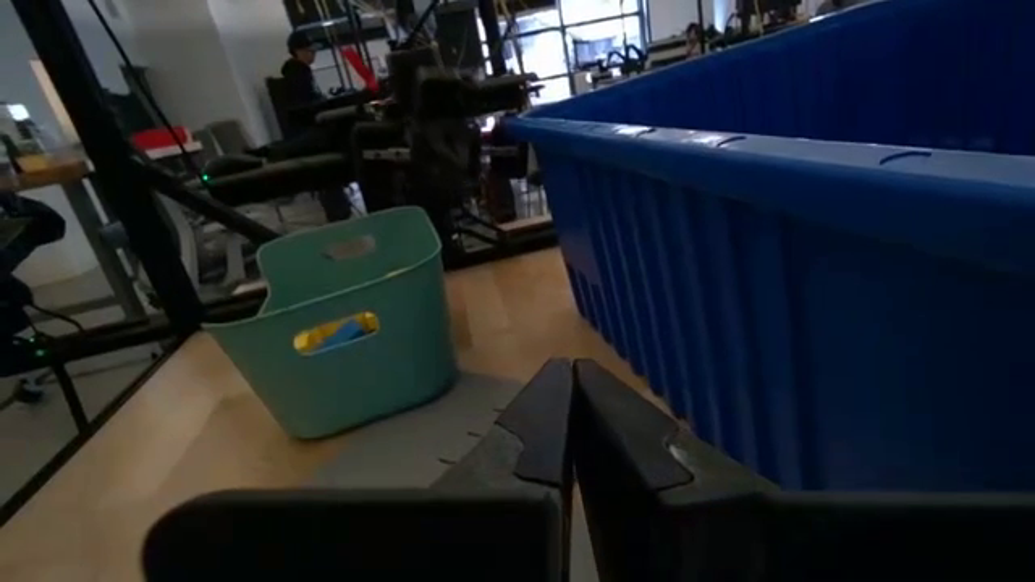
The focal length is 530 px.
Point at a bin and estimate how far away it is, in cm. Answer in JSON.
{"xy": [358, 267], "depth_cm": 56.7}
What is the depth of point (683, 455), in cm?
6.6
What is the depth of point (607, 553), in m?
0.080
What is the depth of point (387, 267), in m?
0.573
